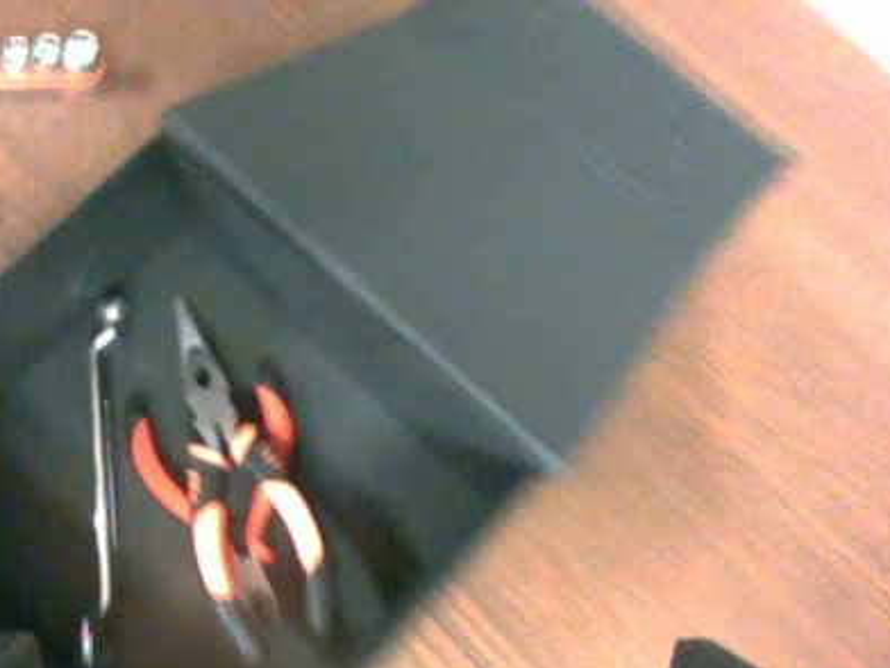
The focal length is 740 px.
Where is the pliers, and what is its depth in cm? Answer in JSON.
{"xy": [241, 489], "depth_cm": 31.6}
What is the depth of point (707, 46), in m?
0.403
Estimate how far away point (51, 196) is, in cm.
35.7
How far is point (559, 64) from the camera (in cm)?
39.3
